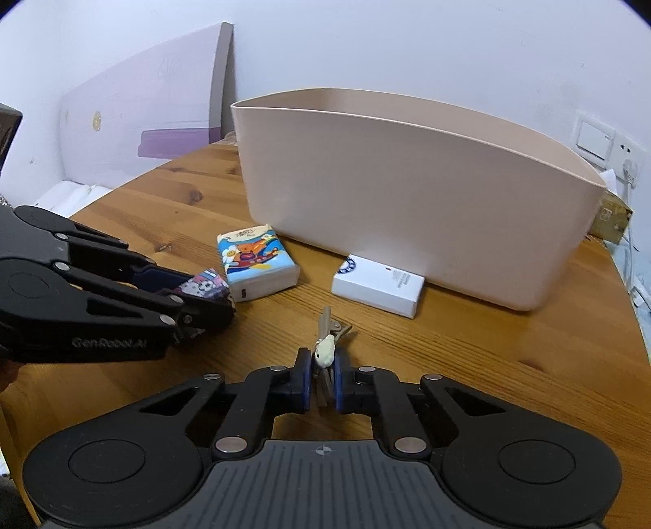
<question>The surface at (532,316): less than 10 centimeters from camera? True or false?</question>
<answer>false</answer>
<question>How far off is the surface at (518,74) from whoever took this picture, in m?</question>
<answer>Around 0.36 meters.</answer>
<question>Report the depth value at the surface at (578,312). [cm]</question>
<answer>Maybe 20 centimeters.</answer>
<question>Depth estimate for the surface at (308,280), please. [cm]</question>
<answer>Close to 23 centimeters.</answer>
